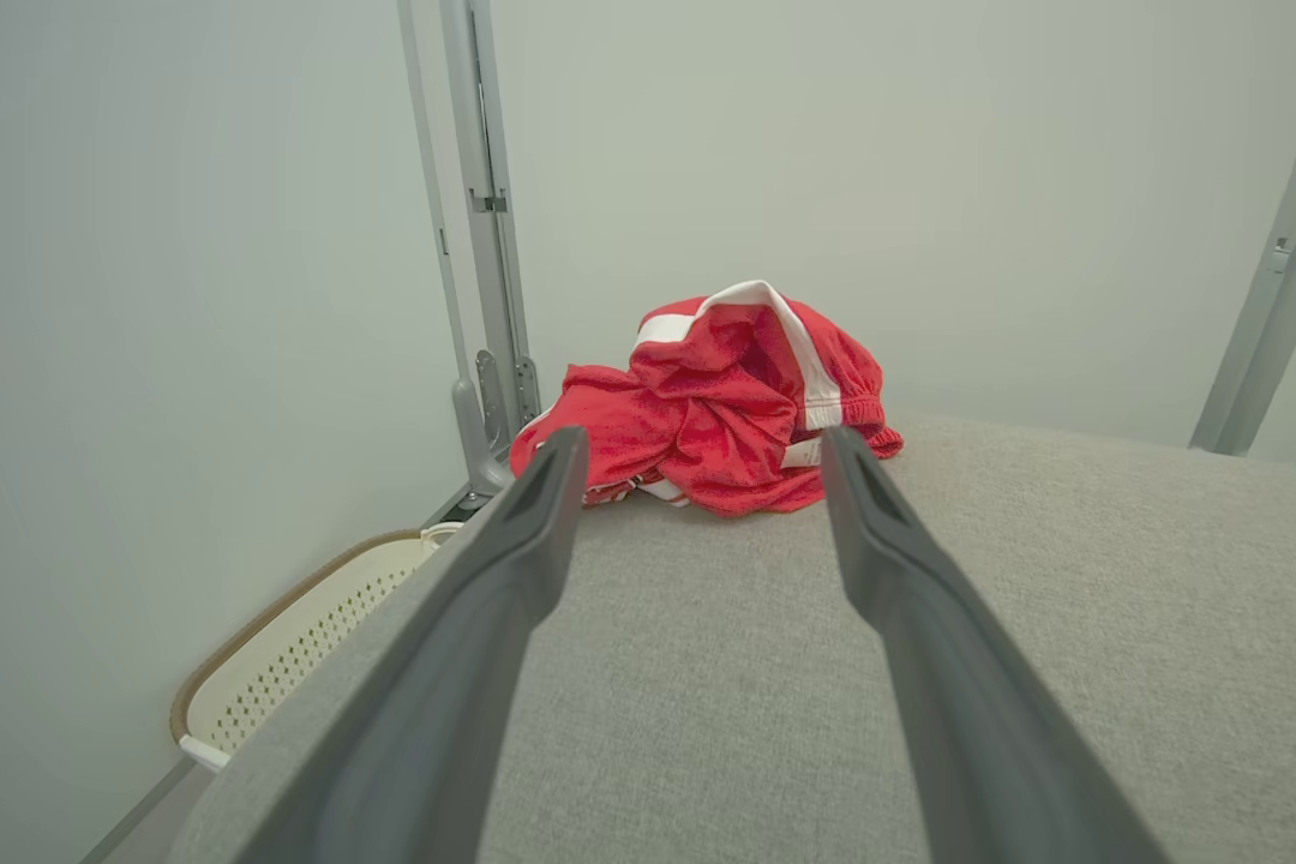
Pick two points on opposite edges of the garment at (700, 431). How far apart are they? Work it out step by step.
True span ≈ 13.3 cm
Endpoints: (663, 307), (725, 515)
Span in the image = √((725 - 663)² + (515 - 307)²) = 217 px
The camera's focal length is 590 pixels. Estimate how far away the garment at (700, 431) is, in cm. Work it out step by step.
Depth = focal length × true span / span in the image = 590 × 13.3 / 217 = 36.2 cm
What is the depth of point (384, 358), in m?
0.712
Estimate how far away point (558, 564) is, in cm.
8.6
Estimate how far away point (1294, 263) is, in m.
0.610
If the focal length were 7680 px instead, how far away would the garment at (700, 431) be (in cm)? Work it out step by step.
Depth = focal length × true span / span in the image = 7680 × 13.3 / 217 = 470.7 cm
